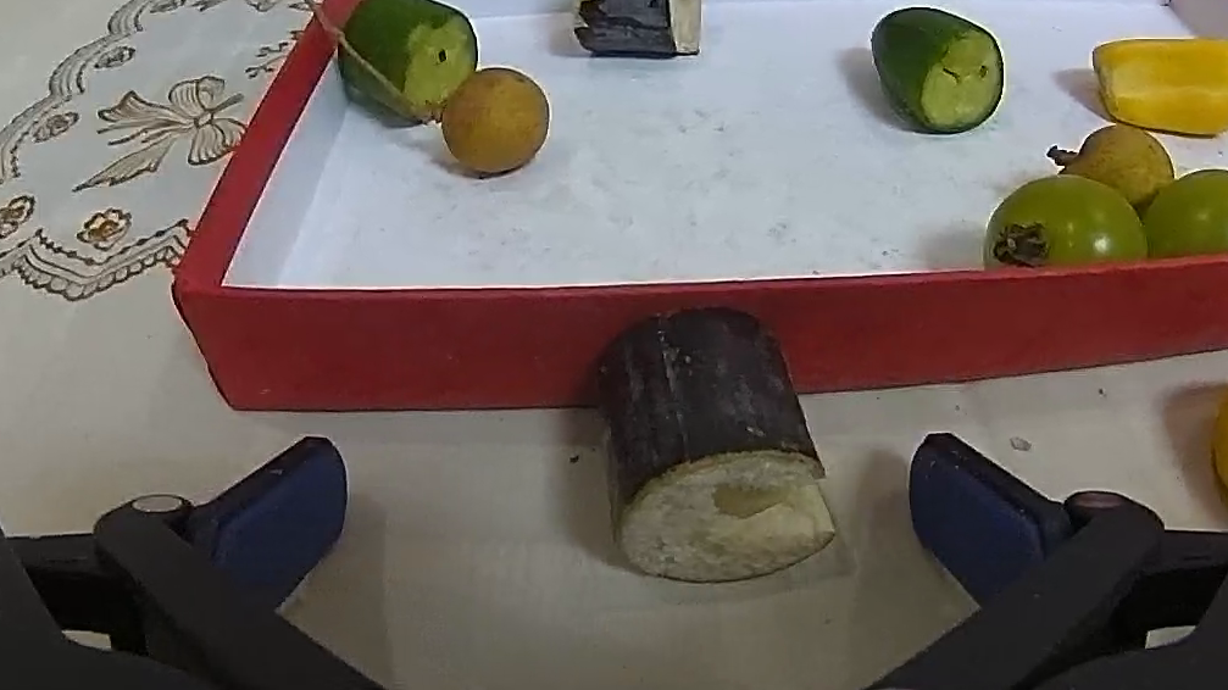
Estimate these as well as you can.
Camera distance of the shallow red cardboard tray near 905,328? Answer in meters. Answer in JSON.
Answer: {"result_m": 0.16}
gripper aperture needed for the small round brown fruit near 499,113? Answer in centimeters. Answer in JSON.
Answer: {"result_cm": 3}
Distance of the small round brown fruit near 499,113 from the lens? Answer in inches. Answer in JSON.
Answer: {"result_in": 9}
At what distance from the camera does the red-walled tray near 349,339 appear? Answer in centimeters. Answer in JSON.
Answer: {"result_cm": 16}
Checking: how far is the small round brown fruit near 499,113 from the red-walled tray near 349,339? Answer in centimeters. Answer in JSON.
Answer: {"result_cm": 8}
